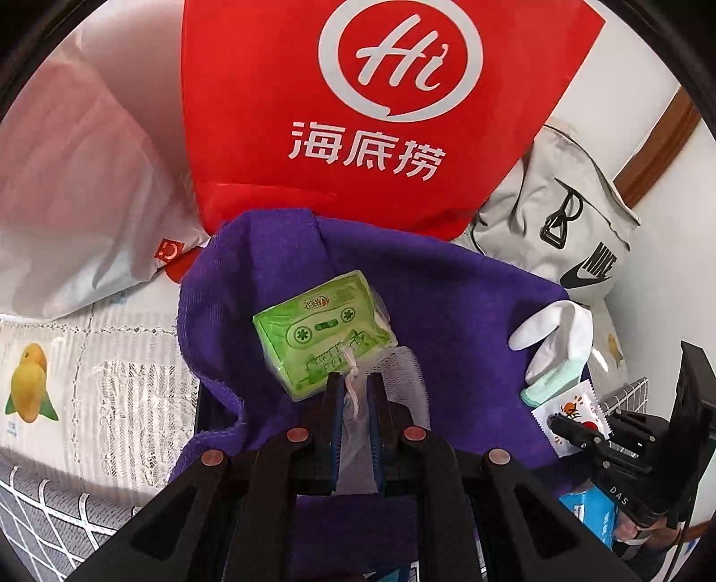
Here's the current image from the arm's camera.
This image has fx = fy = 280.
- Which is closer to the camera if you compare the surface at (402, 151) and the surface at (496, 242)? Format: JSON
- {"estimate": "surface at (402, 151)"}
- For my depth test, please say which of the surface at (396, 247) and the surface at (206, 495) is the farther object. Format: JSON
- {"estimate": "surface at (396, 247)"}
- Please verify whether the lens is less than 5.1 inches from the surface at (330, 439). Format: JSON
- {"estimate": true}
